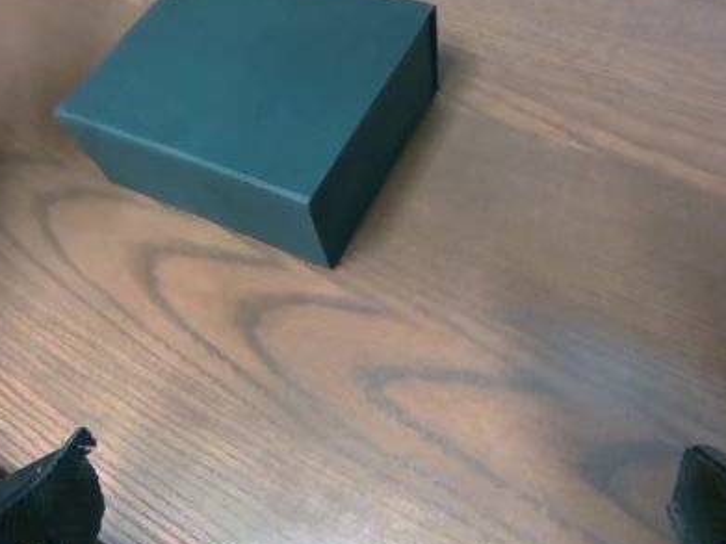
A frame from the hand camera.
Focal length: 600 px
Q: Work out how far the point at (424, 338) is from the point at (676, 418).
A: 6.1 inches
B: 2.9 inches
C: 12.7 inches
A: A
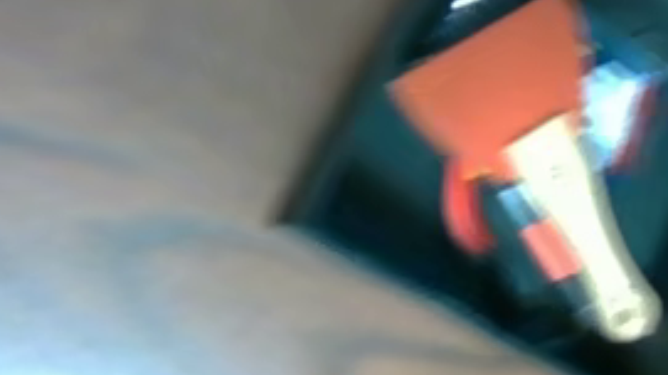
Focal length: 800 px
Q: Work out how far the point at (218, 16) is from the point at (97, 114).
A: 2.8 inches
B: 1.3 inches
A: A
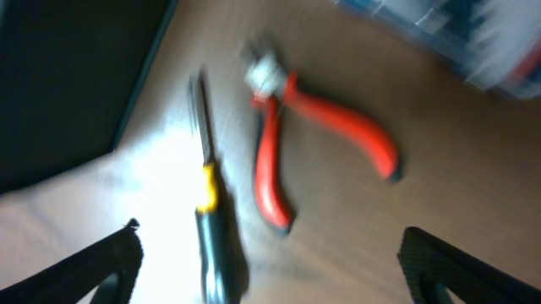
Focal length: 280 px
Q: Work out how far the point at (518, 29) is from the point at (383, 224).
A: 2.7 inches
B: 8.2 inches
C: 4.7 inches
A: C
